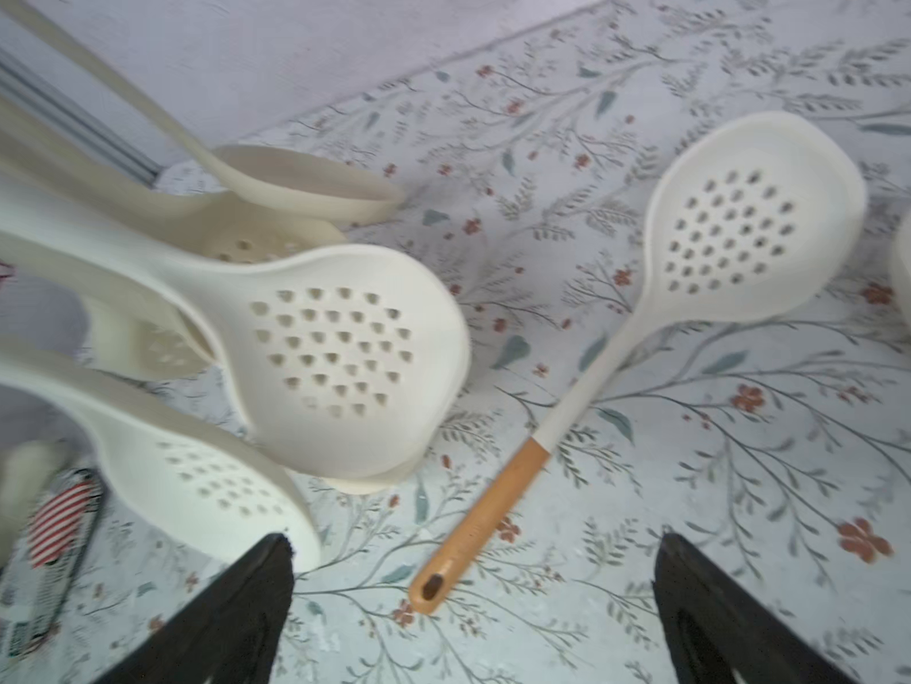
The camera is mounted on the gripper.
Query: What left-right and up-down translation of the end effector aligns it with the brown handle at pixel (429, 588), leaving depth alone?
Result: The alignment correction needed for the brown handle at pixel (429, 588) in the tool frame is 2.9 centimetres to the left and 15.7 centimetres down.
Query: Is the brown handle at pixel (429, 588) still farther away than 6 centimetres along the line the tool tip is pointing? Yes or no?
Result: Yes
